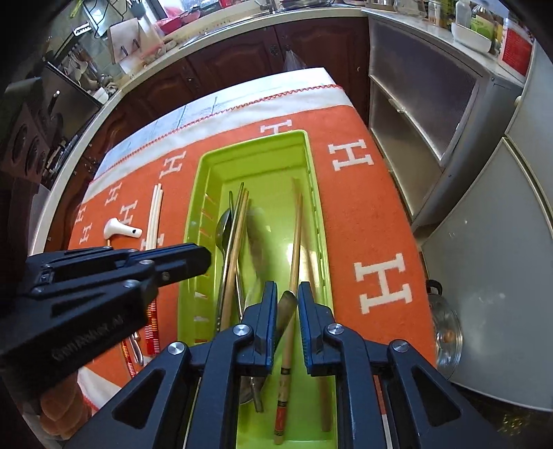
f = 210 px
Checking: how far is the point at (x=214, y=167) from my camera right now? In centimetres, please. approx. 22.4 centimetres
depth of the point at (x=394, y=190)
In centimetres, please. approx. 19.8 centimetres
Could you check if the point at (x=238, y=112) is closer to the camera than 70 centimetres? yes
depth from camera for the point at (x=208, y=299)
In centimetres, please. approx. 18.0 centimetres
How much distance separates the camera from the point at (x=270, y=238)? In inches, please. approx. 8.0 inches
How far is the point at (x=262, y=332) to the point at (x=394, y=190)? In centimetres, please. approx. 19.3 centimetres
